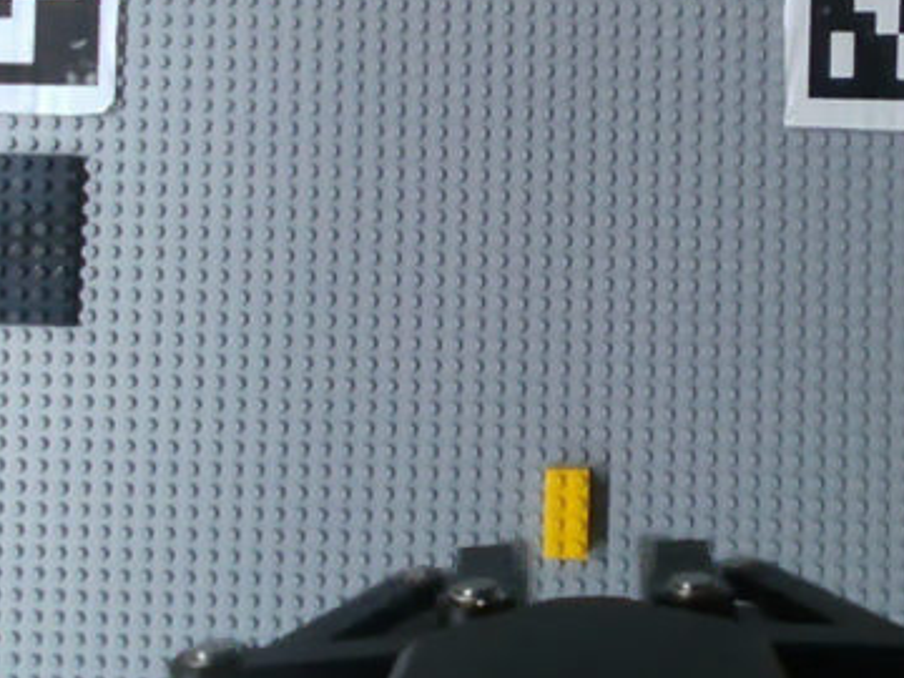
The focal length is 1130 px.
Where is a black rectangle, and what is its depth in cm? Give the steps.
Position in the image: (36, 182)
Endpoints: (33, 325), (37, 157)
Span in the image = √((37 − 33)² + (325 − 157)²) = 168 px
Physical span ≈ 6.2 cm
Distance from the camera = focal length × physical span / span in the image = 1130 × 6.2 / 168 = 41.7 cm
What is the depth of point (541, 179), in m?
0.423
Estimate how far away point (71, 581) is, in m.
0.416
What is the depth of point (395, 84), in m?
0.424
